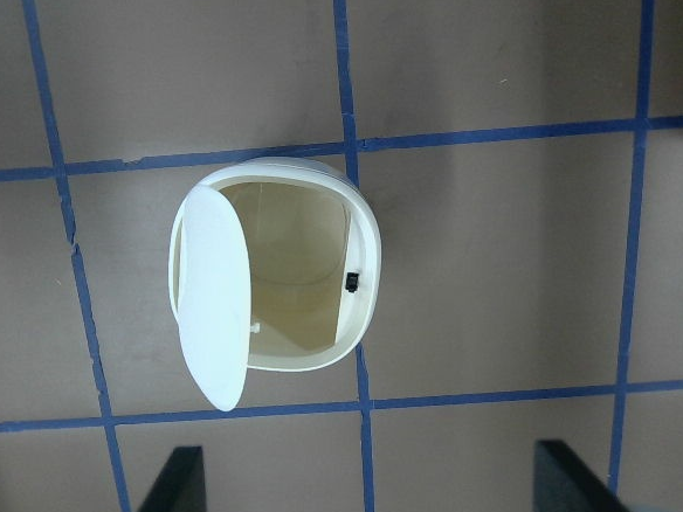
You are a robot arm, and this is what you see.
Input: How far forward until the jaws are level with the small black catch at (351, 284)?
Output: 17.8 centimetres.
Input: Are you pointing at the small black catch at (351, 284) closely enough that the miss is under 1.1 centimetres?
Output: No.
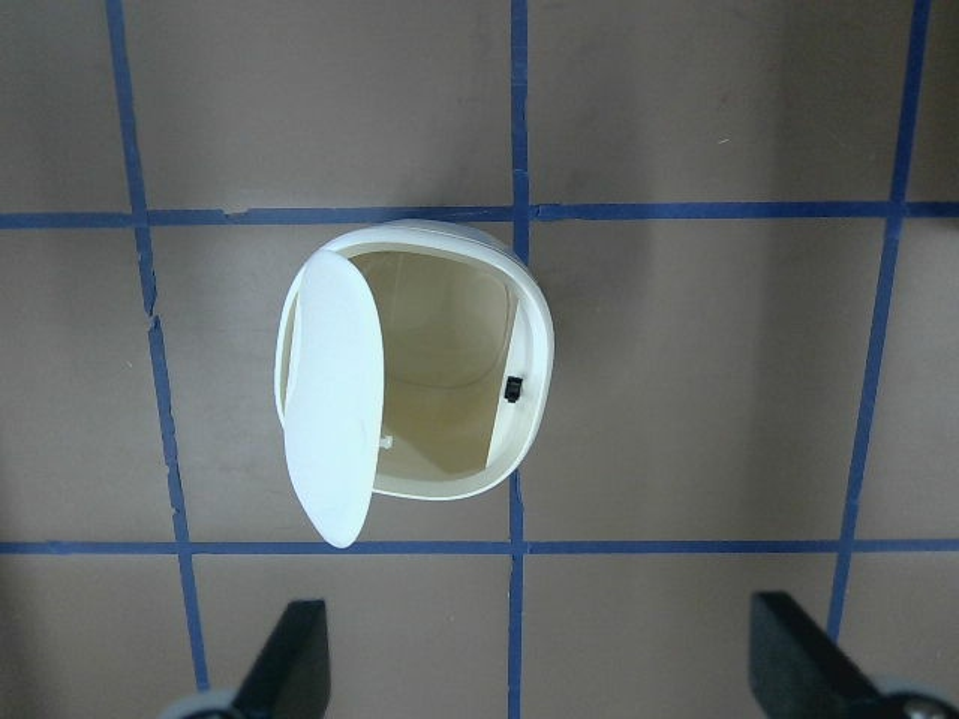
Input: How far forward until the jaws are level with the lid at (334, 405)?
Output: 11.8 centimetres.
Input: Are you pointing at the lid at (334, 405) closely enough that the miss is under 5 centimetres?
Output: No.
